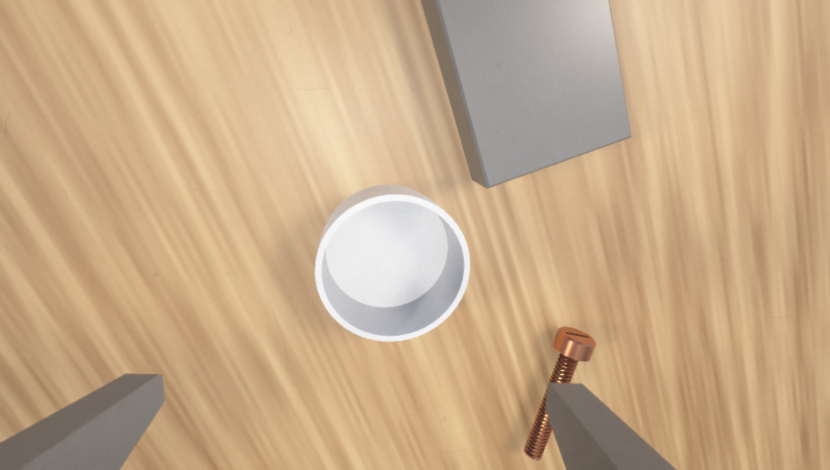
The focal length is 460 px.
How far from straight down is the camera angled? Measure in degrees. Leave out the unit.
18
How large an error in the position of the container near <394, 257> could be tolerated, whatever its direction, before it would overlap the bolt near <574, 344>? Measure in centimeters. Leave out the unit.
5.1
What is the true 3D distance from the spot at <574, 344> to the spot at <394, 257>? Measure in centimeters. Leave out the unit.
7.6
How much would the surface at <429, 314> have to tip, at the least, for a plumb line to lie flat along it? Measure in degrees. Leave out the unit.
1
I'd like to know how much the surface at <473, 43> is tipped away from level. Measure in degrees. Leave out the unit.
0
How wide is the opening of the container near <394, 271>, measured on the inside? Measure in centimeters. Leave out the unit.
4.6
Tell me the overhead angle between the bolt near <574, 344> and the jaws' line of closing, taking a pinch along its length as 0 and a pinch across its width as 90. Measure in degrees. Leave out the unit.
77
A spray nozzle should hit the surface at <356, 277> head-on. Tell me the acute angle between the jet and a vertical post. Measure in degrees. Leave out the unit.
0
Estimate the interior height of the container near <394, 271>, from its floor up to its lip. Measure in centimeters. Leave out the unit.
2.1
